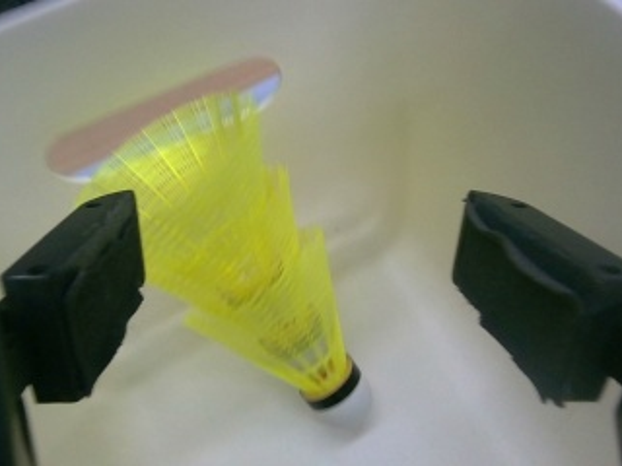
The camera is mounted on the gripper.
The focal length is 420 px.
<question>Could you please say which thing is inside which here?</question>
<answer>The stacked yellow shuttlecocks are inside the pale bin.</answer>
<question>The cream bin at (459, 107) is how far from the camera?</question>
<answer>14.0 centimeters</answer>
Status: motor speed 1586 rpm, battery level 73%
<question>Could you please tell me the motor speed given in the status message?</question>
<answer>The motor speed is 1586 rpm.</answer>
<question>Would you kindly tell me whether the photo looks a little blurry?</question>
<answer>Yes, the photo looks a little blurry.</answer>
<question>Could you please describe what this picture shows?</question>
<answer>A stack of bright yellow shuttlecocks lies in a pale bin, with two dark gripper fingers at the left and right edges of the view.</answer>
